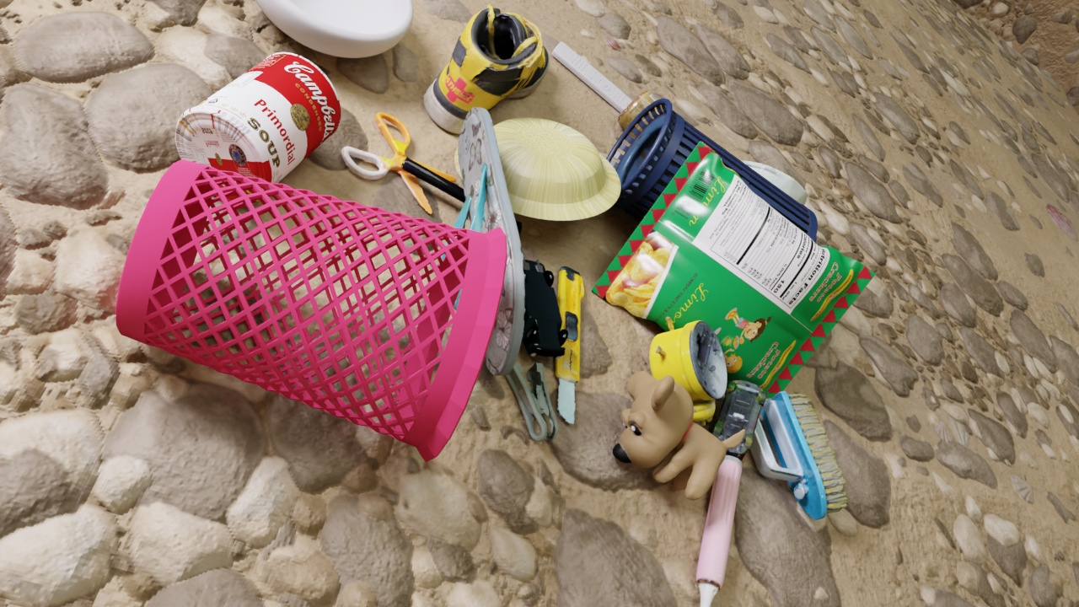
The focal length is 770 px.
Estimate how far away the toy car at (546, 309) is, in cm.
75.8
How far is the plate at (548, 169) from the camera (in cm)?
83.5
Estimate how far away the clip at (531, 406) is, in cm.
70.9
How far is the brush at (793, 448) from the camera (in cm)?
83.2
